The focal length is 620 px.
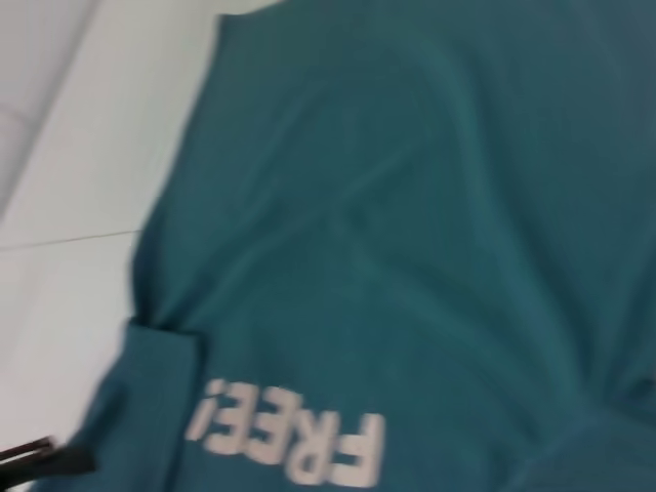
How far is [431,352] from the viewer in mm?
406

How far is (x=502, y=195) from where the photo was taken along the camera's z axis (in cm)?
43.2

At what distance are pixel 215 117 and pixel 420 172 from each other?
0.978ft

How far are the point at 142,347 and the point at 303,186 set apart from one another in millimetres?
205

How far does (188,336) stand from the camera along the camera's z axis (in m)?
0.539

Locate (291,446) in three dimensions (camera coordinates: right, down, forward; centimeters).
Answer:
(-2.9, 13.8, 43.5)

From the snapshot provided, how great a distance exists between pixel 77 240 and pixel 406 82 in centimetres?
45.2

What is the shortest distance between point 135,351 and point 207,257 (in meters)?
0.105

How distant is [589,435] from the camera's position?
328 millimetres

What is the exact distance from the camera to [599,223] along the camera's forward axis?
0.384 metres

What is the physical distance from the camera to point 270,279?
52.3 centimetres

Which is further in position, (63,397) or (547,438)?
(63,397)

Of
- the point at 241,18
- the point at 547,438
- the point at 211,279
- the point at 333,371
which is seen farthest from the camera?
the point at 241,18

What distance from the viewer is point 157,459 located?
501mm

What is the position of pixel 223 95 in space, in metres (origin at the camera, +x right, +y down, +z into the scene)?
(-0.123, -0.173, 0.700)

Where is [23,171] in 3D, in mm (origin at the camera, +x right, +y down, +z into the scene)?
(-470, -118, 949)

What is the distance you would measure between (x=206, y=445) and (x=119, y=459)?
9.7 cm

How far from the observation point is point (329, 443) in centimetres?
41.9

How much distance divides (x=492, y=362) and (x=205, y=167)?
0.394 metres

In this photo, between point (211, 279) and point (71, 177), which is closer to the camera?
point (211, 279)

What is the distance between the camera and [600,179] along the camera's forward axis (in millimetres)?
398

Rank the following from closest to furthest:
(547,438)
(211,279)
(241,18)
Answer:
1. (547,438)
2. (211,279)
3. (241,18)

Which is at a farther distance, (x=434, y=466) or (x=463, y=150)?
(x=463, y=150)
